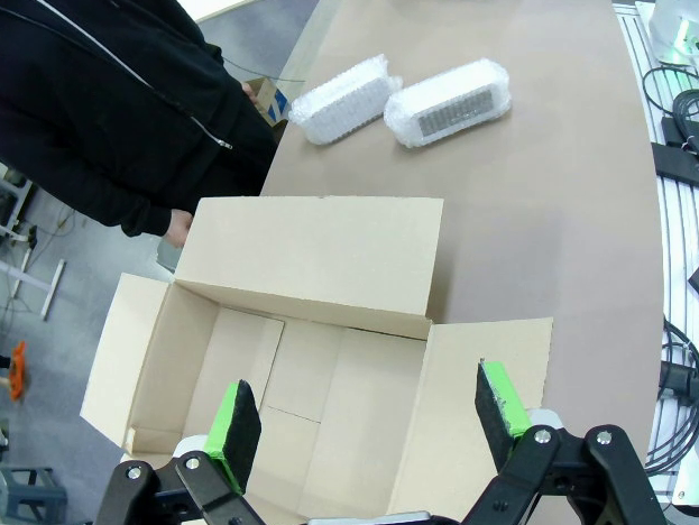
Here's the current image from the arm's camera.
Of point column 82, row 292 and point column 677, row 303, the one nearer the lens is point column 677, row 303.
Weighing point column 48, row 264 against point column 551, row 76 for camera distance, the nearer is point column 551, row 76.
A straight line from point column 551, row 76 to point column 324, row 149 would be 382 mm long.
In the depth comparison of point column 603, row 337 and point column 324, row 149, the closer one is point column 603, row 337.
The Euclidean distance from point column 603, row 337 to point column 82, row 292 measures 2979 mm.
